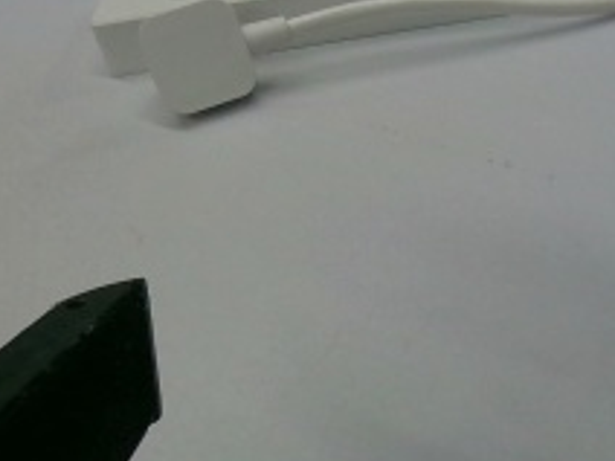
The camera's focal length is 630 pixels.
point <575, 79> range from camera: 22.0 centimetres
d(point <575, 18>, point <320, 224>): 14.5 centimetres
d(point <1, 152>, point <601, 192>): 22.0 centimetres
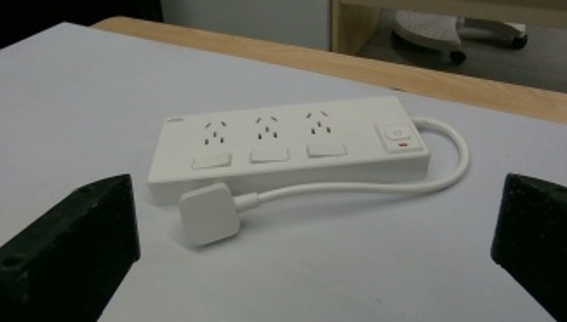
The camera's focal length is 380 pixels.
point <7, 100> range from camera: 43.7 centimetres
d(point <540, 100>, point <287, 0>): 129.7 centimetres
d(point <157, 79>, point <520, 65>): 171.6 centimetres
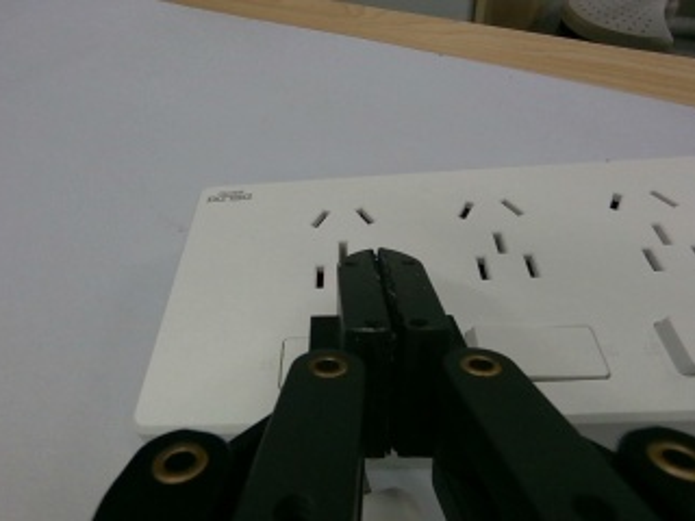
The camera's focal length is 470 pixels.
point <61, 31> range from camera: 33.6 centimetres
d(point <168, 411>, point <424, 372>): 6.1 centimetres
d(point <61, 31>, point <29, 263>): 24.9 centimetres
